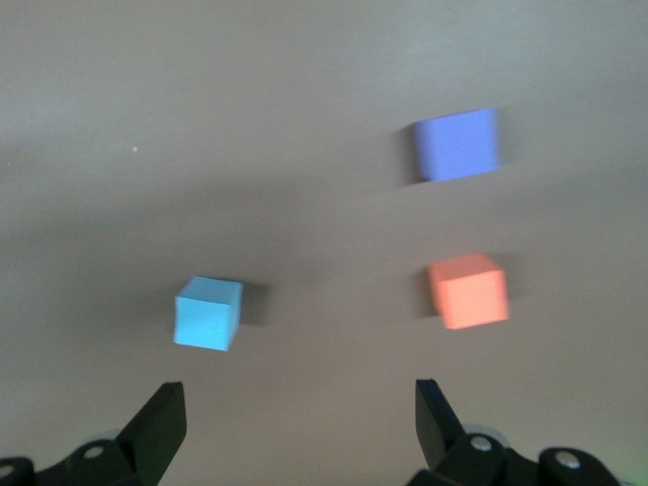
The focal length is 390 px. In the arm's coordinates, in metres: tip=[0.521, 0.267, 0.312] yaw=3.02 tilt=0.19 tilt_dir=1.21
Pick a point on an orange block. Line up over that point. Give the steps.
Orange block: pixel (468, 292)
Spot straight below the gripper: (326, 217)
Offset right in the picture ≈ 0.156 m
Offset up in the picture ≈ -0.071 m
Picture right, in the arm's axes = (cos(yaw), sin(yaw)) = (cos(3.02), sin(3.02)) = (-0.993, 0.121)
Picture up, in the arm's axes = (-sin(yaw), cos(yaw)) = (-0.121, -0.993)
Move = offset right × picture right + offset up × picture up = 0.156 × (-0.993, 0.121) + (-0.071) × (-0.121, -0.993) = (-0.146, 0.089) m
Goal = tip + move = (0.521, 0.267) + (-0.146, 0.089) = (0.375, 0.356) m
Distance to move = √((-0.146)² + 0.089²) = 0.171 m
Lined up before moving (within 0.02 m)? 0.171 ≥ 0.02, so no
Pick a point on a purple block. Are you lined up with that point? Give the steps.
Purple block: pixel (458, 143)
Spot straight below the gripper: (326, 217)
Offset right in the picture ≈ 0.129 m
Offset up in the picture ≈ 0.086 m
Picture right, in the arm's axes = (cos(yaw), sin(yaw)) = (cos(3.02), sin(3.02)) = (-0.993, 0.121)
Picture up, in the arm's axes = (-sin(yaw), cos(yaw)) = (-0.121, -0.993)
Move = offset right × picture right + offset up × picture up = 0.129 × (-0.993, 0.121) + 0.086 × (-0.121, -0.993) = (-0.139, -0.070) m
Goal = tip + move = (0.521, 0.267) + (-0.139, -0.070) = (0.382, 0.197) m
Distance to move = √((-0.139)² + (-0.070)²) = 0.156 m
Lined up (within 0.02 m)? 0.156 ≥ 0.02, so no
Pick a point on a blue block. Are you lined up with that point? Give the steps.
Blue block: pixel (209, 313)
Spot straight below the gripper: (326, 217)
Offset right in the picture ≈ -0.129 m
Offset up in the picture ≈ -0.094 m
Picture right, in the arm's axes = (cos(yaw), sin(yaw)) = (cos(3.02), sin(3.02)) = (-0.993, 0.121)
Picture up, in the arm's axes = (-sin(yaw), cos(yaw)) = (-0.121, -0.993)
Move = offset right × picture right + offset up × picture up = -0.129 × (-0.993, 0.121) + (-0.094) × (-0.121, -0.993) = (0.139, 0.078) m
Goal = tip + move = (0.521, 0.267) + (0.139, 0.078) = (0.660, 0.345) m
Distance to move = √(0.139² + 0.078²) = 0.159 m
Lined up (within 0.02 m)? 0.159 ≥ 0.02, so no
